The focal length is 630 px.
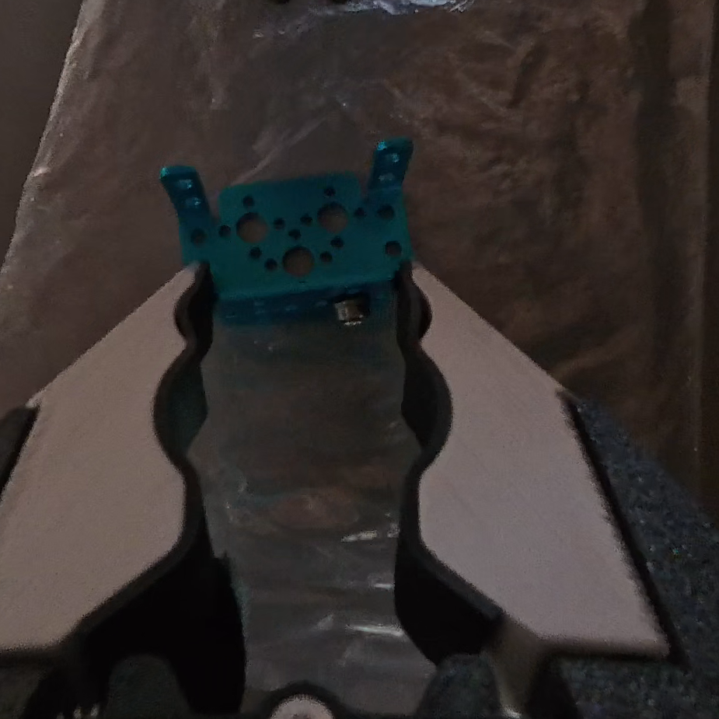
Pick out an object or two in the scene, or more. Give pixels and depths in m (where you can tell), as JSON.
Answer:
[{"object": "small screw", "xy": [351, 308], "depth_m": 0.148}, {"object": "clear plastic bag", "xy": [533, 1]}, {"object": "blue metal bracket", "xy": [294, 240], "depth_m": 0.151}]

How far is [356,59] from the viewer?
0.559 feet

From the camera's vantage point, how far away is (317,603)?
0.146 meters

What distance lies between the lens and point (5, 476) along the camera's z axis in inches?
3.04

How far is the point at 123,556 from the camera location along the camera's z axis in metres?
0.069

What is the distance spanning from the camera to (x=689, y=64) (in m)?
0.178

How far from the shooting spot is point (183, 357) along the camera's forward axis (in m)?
0.100

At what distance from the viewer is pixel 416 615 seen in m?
0.079

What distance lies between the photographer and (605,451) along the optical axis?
0.290 feet
